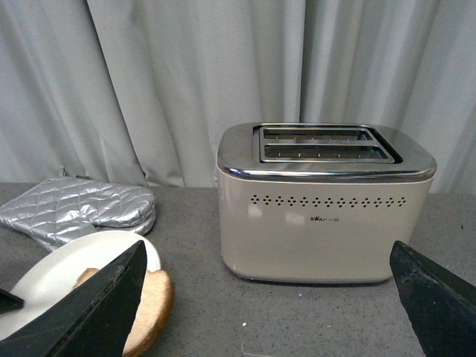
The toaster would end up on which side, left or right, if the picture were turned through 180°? left
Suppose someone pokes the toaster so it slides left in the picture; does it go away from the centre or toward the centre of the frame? toward the centre
